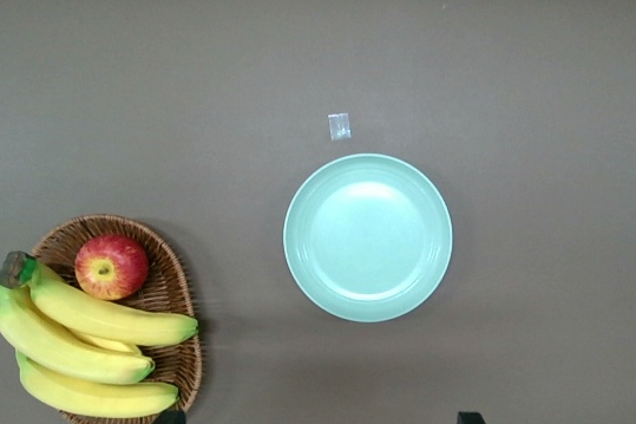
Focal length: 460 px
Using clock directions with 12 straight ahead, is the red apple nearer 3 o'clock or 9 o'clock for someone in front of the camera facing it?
3 o'clock
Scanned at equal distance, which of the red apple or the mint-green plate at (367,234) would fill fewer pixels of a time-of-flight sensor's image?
the red apple
